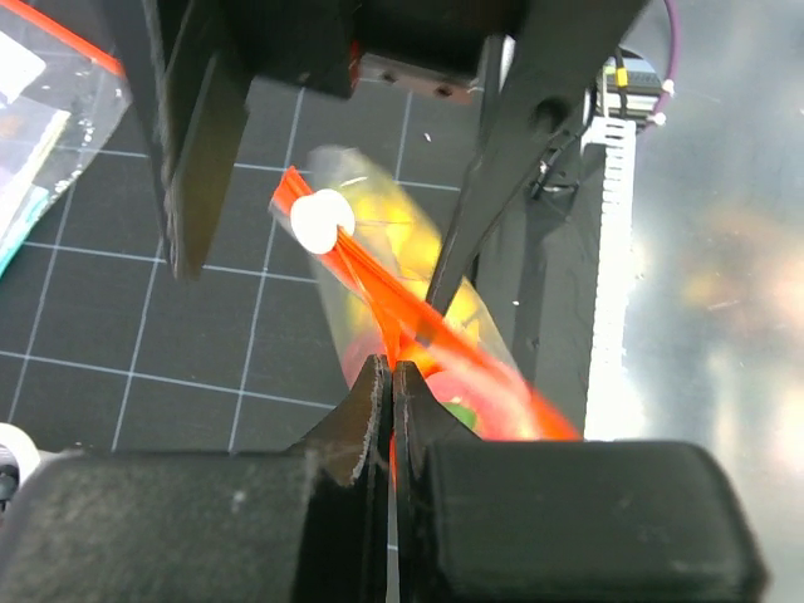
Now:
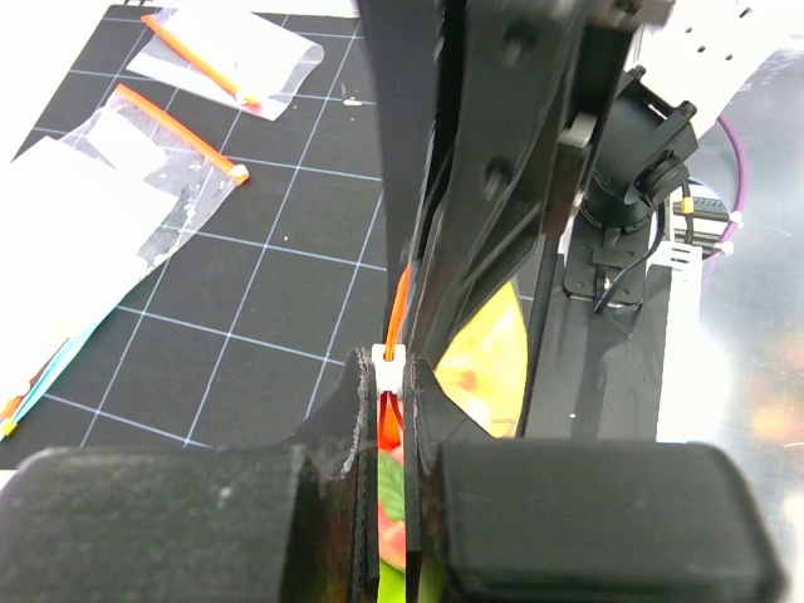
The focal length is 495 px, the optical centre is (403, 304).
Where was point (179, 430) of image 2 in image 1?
[120, 364]
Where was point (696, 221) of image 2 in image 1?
[630, 98]
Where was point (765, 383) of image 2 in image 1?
[694, 252]
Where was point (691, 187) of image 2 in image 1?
[625, 61]
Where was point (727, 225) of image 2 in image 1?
[660, 97]
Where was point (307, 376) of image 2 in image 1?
[246, 293]
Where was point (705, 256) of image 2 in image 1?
[638, 131]
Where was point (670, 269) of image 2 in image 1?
[604, 147]
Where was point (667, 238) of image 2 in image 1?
[601, 113]
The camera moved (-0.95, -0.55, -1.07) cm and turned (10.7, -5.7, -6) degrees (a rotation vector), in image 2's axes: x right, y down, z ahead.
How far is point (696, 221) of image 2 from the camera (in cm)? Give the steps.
Match in image 1: (630, 98)
Lens distortion: small
Corrected for the turn = (630, 98) rotated by (-10.7, 5.7, 6) degrees = (694, 219)
Parallax in x = 694 - 696 = -2 px, too small to triangulate
Depth ≈ 46.8 cm
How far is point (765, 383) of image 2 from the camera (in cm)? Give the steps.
Match in image 1: (694, 252)
Lens distortion: small
Corrected for the turn = (694, 252) rotated by (-10.7, 5.7, 6) degrees = (765, 380)
Parallax in y = 380 - 383 = -3 px, too small to triangulate
Depth ≈ 40.5 cm
